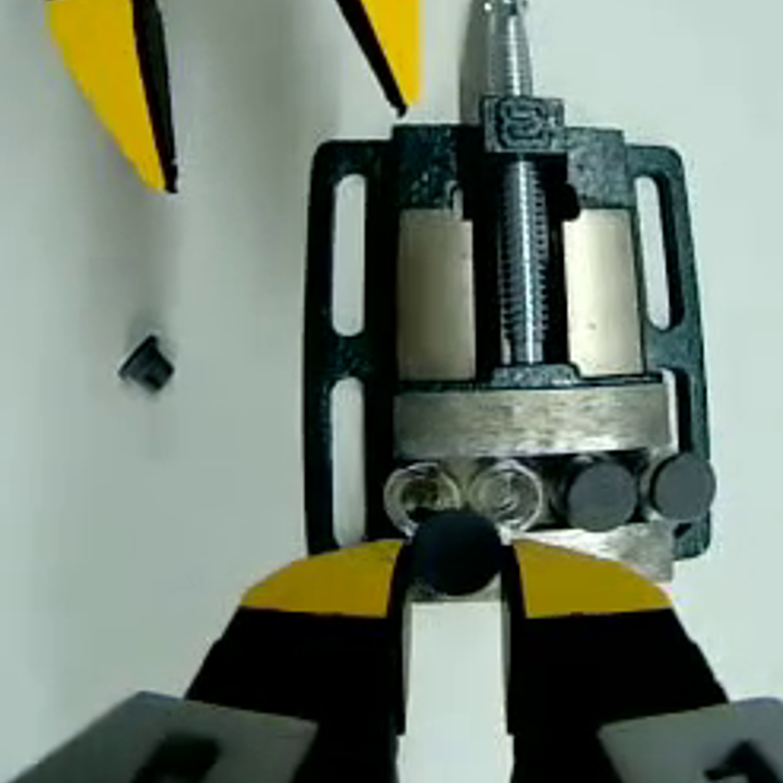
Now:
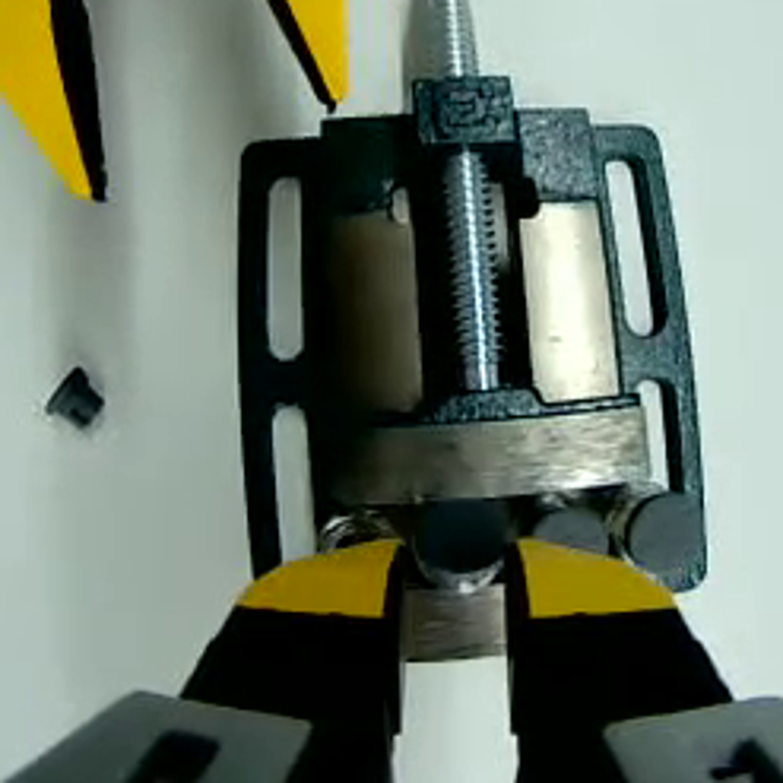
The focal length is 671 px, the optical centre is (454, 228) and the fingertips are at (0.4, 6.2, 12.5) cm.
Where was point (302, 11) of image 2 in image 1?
[380, 22]
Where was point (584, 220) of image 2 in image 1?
[618, 225]
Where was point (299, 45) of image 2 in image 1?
[375, 55]
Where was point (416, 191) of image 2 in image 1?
[471, 193]
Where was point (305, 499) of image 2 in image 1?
[358, 465]
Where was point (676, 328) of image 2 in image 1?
[691, 323]
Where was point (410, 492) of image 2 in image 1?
[466, 448]
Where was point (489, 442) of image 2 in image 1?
[535, 407]
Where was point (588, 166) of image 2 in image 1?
[622, 179]
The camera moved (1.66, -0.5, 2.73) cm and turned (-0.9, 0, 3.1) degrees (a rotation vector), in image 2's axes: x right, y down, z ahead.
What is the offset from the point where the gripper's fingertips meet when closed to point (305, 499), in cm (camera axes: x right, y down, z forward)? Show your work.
In image 1: (358, 465)
Lens distortion: too large to triangulate
Depth by eye ≈ 18.5 cm
Right of the camera ≈ -4.4 cm
Down from the camera ≈ 8.1 cm
Offset = (right, down, depth) - fingertips = (-4.4, 8.1, 18.5) - (0.4, 6.2, 12.5) = (-4.8, 1.9, 6.0) cm
Is that point where the fingertips would close? no
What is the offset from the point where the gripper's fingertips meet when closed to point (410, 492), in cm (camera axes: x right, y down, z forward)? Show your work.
In image 1: (466, 448)
Lens distortion: small
Without the rotation = (466, 448) rotated by (0.9, 0, -3.1) degrees = (477, 435)
Shift in x = 477 - 410 = 67 px
Pixels from centre = 477 - 454 = 23 px
Depth = (focal length · move right - pixels from centre · move ahead) / shift = (671 · 1.66 - 23 · 2.73) / 67 = (1113.86 - 62.79) / 67 = 1051.07 / 67 = 15.7 cm
Right of the camera ≈ -1.1 cm
Down from the camera ≈ 6.5 cm
Offset = (right, down, depth) - fingertips = (-1.1, 6.5, 15.7) - (0.4, 6.2, 12.5) = (-1.5, 0.3, 3.2) cm
Is that point where the fingertips would close? no
